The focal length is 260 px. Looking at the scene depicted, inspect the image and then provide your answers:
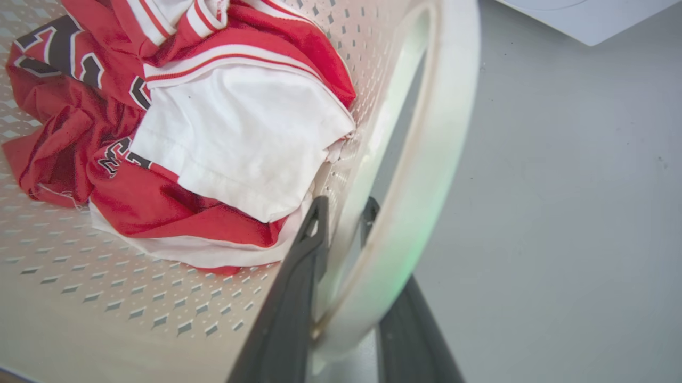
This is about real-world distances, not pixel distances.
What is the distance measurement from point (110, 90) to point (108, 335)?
20.1 cm

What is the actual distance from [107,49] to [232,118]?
135 mm

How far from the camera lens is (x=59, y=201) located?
207 mm

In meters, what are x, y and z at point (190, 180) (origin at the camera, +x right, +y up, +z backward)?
(-0.108, 0.005, -0.190)

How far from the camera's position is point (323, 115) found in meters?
0.204

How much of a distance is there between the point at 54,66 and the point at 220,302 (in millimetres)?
259

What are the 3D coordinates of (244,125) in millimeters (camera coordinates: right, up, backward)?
(-72, 48, -201)

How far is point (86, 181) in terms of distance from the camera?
0.704 ft

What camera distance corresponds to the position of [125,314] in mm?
137

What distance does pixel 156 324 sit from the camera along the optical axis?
0.449 ft

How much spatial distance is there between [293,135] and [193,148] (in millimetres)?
74

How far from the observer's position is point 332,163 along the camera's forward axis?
0.222 metres

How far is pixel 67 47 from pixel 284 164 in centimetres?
21.8

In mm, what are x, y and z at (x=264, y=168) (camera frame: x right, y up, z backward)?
(-59, 15, -206)

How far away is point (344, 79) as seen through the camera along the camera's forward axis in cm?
21.7

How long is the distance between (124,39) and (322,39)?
0.165 meters

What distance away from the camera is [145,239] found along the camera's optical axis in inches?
7.86

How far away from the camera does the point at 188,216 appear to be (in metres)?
0.200
